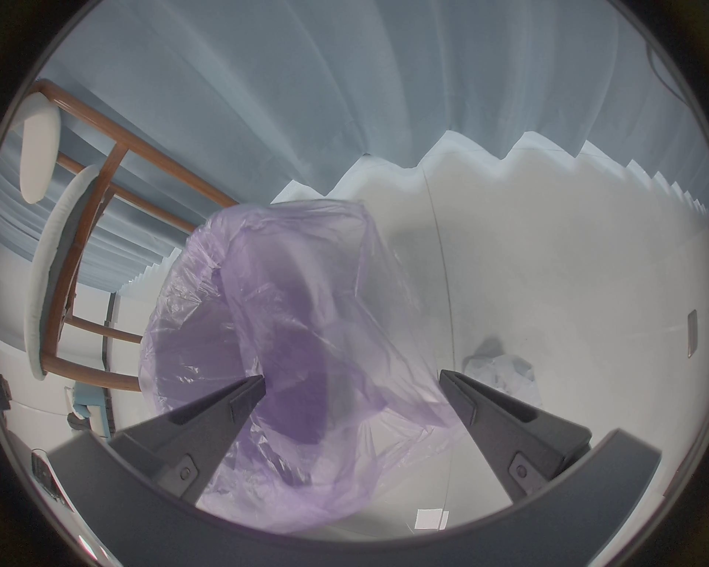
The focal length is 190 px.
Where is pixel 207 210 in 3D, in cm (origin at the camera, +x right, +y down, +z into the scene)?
(-44.6, -22.5, 47.2)

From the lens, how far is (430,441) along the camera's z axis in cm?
23.1

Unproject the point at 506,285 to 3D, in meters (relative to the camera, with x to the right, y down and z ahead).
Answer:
(0.243, 0.002, 0.255)

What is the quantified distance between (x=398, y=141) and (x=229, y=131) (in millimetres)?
340

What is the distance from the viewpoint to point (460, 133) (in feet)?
1.001

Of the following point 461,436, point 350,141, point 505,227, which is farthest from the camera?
point 350,141

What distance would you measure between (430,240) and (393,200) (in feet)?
0.387

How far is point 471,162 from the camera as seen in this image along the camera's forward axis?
1.066ft

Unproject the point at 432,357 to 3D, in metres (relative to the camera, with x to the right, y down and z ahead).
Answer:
(0.121, 0.113, 0.269)

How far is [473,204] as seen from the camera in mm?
305

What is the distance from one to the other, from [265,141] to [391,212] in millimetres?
297

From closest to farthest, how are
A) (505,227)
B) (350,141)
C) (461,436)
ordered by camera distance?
(461,436)
(505,227)
(350,141)

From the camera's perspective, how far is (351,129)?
31.9 cm

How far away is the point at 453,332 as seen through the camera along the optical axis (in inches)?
10.61

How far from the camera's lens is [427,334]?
0.922 ft

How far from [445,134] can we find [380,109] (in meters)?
0.221

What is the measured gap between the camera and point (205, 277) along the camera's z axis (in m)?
0.141

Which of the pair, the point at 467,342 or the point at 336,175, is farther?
the point at 336,175

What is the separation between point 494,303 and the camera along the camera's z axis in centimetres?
25.6

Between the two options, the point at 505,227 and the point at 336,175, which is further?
the point at 336,175

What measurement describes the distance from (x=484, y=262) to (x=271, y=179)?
50.2cm

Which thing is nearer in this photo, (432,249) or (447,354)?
(447,354)

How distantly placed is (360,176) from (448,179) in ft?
0.647
